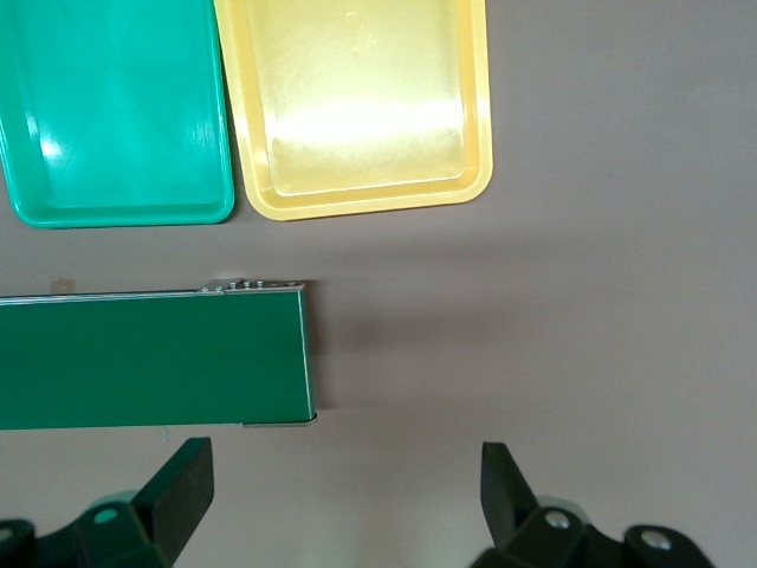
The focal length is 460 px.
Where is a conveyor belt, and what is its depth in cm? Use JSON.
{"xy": [142, 355], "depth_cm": 49.4}
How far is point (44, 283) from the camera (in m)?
0.553
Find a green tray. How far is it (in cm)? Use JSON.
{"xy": [25, 213], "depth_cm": 51.1}
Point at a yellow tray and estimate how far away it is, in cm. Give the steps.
Pixel: (480, 117)
Opposite edges: (232, 111), (490, 99)
Size in pixels = sqrt((490 - 232)^2 + (111 - 99)^2) = 258 px
Actual size ≈ 26.8 cm
Distance = focal length * actual size / size in pixels = 460 * 26.8 / 258 = 47.8 cm
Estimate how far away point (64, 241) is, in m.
0.540
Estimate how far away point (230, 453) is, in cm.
59.9
